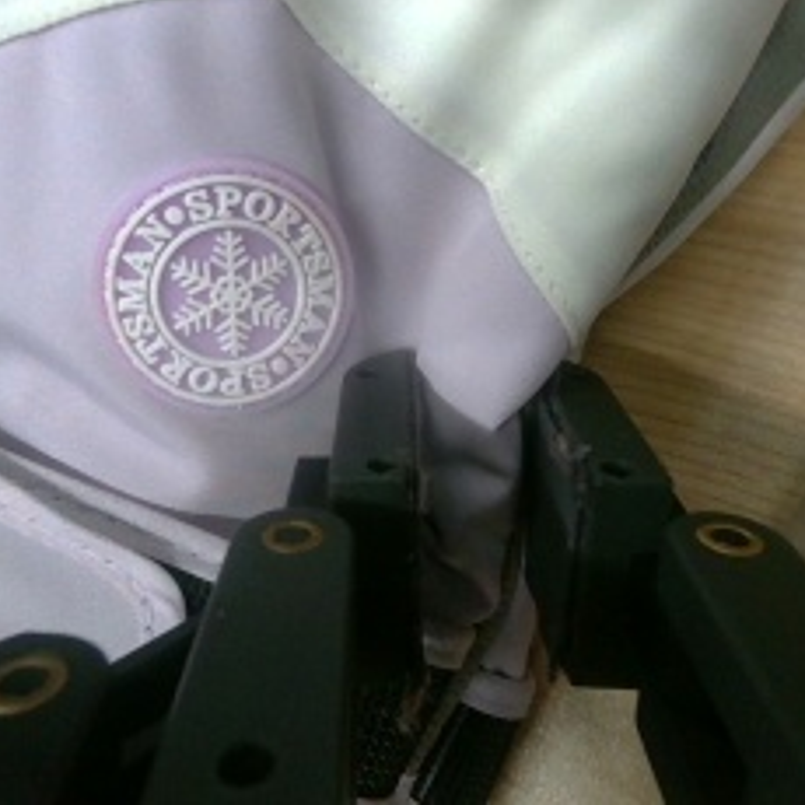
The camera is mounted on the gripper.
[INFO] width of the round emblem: 28mm
